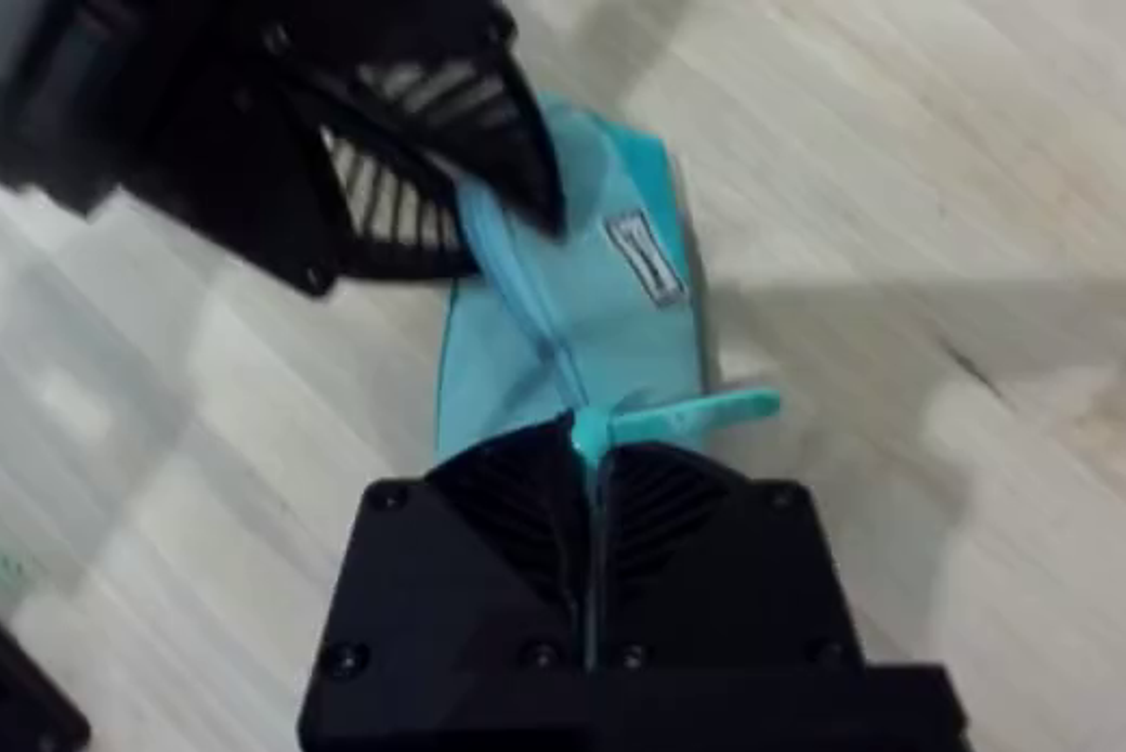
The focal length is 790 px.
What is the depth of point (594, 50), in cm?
30.4
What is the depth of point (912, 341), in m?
0.29
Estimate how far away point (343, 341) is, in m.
0.33
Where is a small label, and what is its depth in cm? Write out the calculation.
Location: (626, 226)
Endpoints: (622, 215), (671, 305)
Size in pixels = sqrt((671 - 622)^2 + (305 - 215)^2) = 102 px
True size: about 3.2 cm
Distance = focal length * true size / size in pixels = 790 * 3.2 / 102 = 24.8 cm
